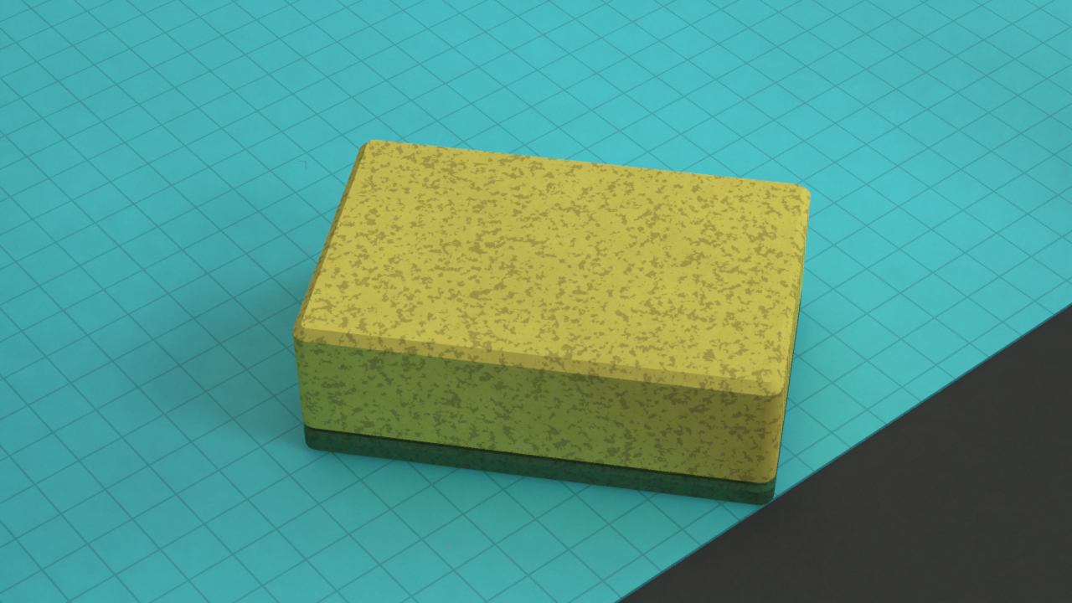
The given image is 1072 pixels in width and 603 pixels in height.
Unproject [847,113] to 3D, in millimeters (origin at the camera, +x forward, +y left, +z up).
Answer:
(587, -80, 48)

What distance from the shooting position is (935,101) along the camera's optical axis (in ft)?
1.936

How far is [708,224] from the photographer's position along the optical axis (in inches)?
19.74

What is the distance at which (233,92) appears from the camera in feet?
1.957

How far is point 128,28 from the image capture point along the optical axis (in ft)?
2.027

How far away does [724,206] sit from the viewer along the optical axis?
1.659ft

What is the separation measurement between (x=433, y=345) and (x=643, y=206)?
6.2 centimetres

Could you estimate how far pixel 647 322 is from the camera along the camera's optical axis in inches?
18.86

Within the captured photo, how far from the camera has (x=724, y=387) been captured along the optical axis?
467mm

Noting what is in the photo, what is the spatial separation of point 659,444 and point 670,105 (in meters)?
0.136

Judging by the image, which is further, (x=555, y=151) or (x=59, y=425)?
(x=555, y=151)

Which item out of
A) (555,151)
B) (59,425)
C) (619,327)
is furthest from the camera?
(555,151)

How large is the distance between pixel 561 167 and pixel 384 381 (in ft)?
0.226

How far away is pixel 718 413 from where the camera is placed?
0.472 m

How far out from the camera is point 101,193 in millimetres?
568

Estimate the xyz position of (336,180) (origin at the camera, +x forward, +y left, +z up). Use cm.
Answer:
(57.0, 5.0, 3.0)

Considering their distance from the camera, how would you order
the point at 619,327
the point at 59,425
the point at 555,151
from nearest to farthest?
the point at 619,327, the point at 59,425, the point at 555,151

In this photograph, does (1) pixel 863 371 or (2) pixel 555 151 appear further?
(2) pixel 555 151

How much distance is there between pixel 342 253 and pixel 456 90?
11.2 cm

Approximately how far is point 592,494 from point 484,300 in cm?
4.8

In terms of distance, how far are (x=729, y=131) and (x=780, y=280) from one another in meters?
0.102

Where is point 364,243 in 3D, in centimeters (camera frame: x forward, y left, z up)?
(49.8, 3.7, 1.3)

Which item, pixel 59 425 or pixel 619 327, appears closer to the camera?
pixel 619 327
